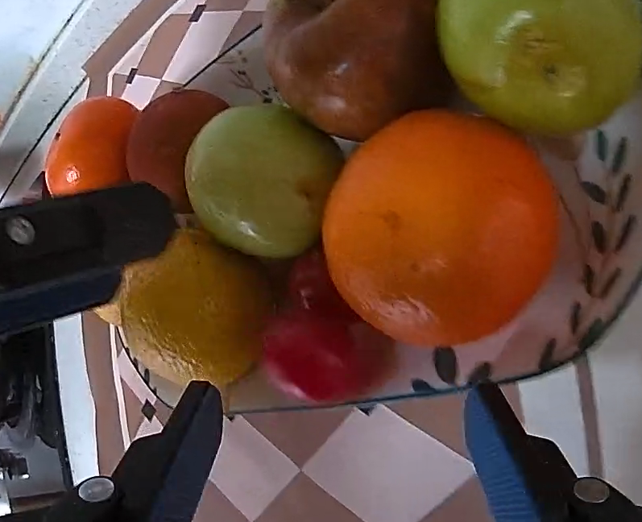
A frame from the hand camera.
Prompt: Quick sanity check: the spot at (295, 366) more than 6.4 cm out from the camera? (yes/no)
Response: yes

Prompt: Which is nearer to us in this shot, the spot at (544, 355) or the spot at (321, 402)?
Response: spot at (544, 355)

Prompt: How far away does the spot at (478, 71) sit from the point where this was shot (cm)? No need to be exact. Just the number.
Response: 10

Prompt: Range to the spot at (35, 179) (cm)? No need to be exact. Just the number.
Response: 48

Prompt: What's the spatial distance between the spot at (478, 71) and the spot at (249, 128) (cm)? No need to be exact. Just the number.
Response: 8

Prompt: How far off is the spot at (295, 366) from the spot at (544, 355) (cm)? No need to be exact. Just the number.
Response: 7

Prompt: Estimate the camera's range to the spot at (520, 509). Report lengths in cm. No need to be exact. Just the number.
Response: 8

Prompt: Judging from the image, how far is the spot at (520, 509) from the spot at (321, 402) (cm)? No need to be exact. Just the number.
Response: 8

